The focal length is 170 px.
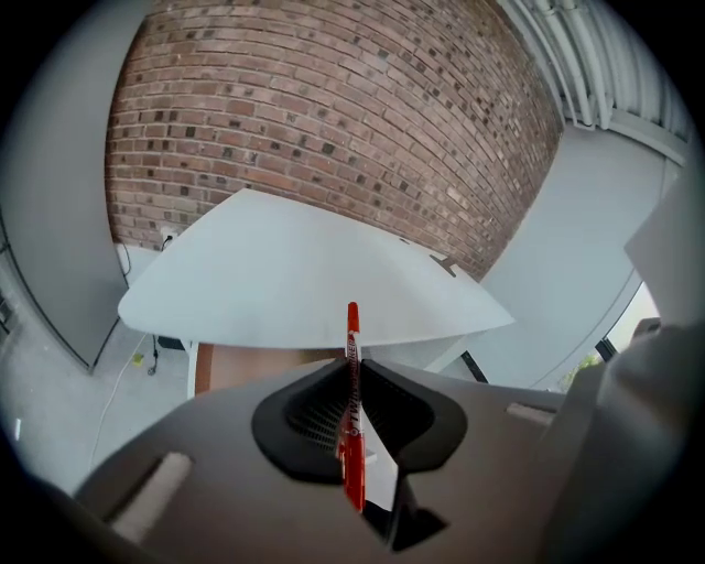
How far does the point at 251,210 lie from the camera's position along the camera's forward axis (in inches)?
14.78

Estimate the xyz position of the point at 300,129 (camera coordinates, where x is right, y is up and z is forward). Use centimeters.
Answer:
(-18.8, 55.3, 46.9)

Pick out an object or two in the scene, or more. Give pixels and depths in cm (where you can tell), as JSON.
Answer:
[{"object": "pen", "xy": [354, 331]}, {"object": "desk", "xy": [286, 274], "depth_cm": 24.1}]

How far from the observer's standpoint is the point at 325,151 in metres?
0.544

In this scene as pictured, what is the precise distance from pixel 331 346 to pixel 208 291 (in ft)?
0.507

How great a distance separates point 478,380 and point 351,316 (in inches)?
77.00

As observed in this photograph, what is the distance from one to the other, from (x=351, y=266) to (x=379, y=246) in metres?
0.242

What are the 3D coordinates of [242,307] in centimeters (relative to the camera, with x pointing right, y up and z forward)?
(-12.0, -3.1, 16.4)

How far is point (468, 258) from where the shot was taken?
1.163 metres

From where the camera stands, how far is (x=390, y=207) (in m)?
0.761

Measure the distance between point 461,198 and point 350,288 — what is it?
3.168 ft

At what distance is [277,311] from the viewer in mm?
182

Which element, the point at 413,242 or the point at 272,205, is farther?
the point at 413,242

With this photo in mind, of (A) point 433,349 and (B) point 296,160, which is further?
(A) point 433,349

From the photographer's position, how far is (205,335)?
12.1 cm

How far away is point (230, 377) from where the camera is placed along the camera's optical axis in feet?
0.912

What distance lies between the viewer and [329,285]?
264mm

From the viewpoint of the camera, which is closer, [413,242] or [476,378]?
[413,242]
